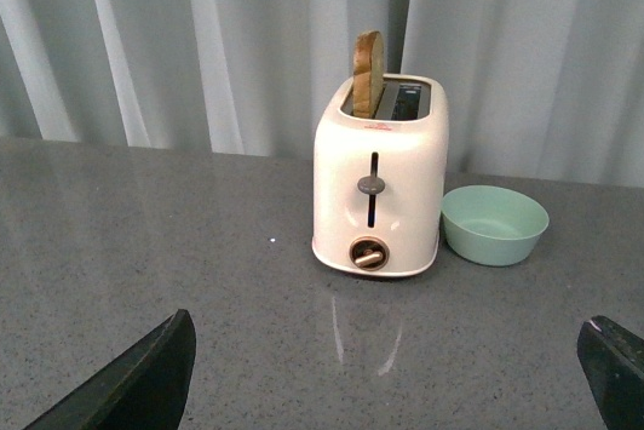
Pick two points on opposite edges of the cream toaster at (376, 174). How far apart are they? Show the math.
Physical size ≈ 12.4 cm
Opposite edges: (313, 169), (443, 180)
Apparent size = √((443 − 313)² + (180 − 169)²) = 130 px
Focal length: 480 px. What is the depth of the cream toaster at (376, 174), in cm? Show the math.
Depth = focal length × physical size / apparent size = 480 × 12.4 / 130 = 45.8 cm
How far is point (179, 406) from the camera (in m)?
0.09
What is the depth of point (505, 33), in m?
0.63
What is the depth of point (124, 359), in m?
0.08
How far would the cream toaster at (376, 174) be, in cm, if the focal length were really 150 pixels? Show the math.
Depth = focal length × physical size / apparent size = 150 × 12.4 / 130 = 14.3 cm
